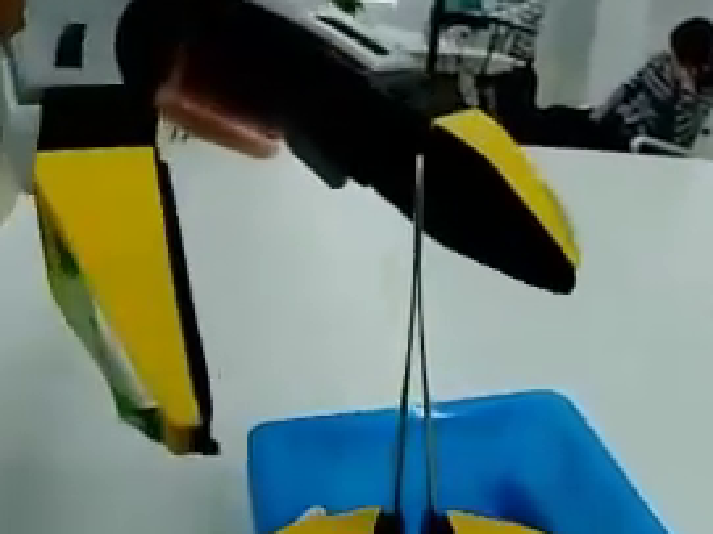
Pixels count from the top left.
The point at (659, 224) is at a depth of 0.52 m.
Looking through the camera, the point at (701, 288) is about 0.40 m away.
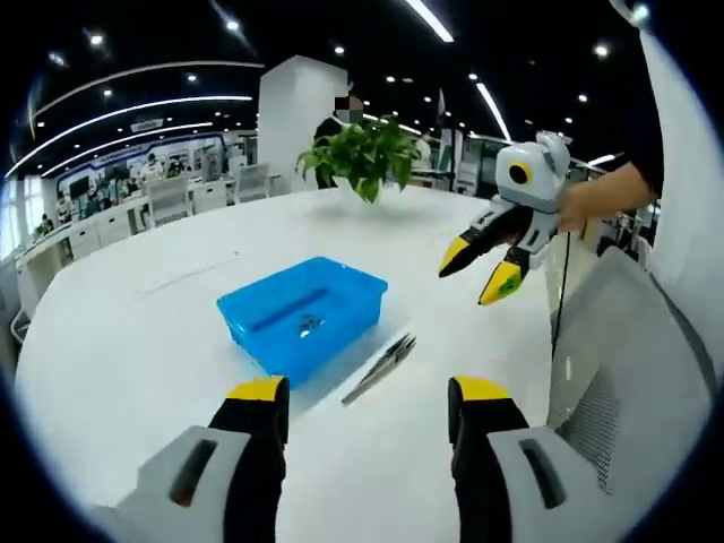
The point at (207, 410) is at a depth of 0.15 m.
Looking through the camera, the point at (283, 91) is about 2.54 m away.
